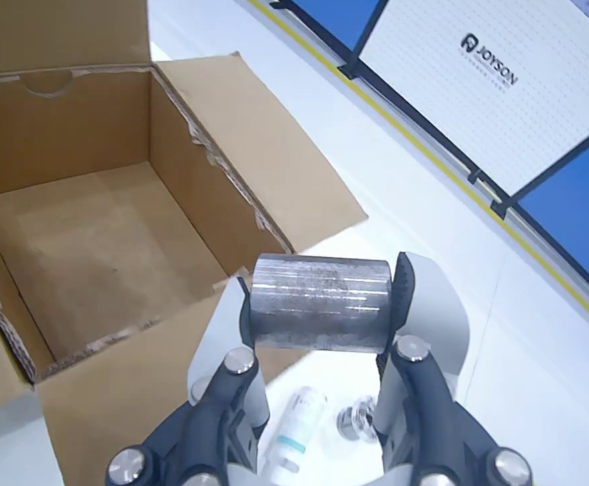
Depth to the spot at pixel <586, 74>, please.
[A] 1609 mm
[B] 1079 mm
[A] 1609 mm

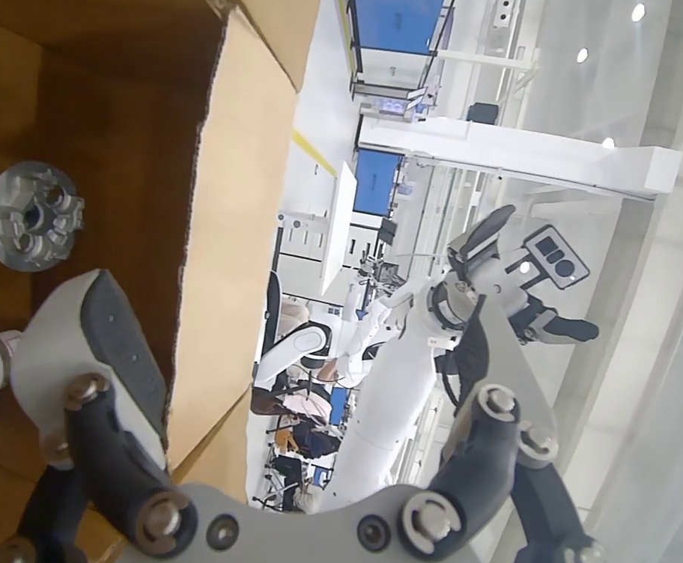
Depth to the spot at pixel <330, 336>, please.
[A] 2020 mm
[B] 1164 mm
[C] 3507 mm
[A] 2020 mm

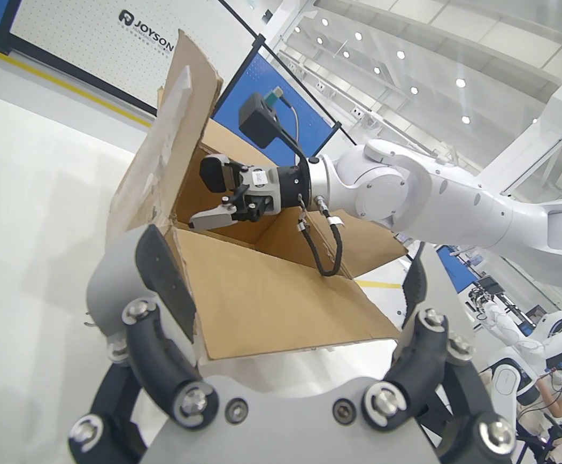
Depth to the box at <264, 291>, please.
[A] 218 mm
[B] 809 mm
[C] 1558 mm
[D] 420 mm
[A] 218 mm

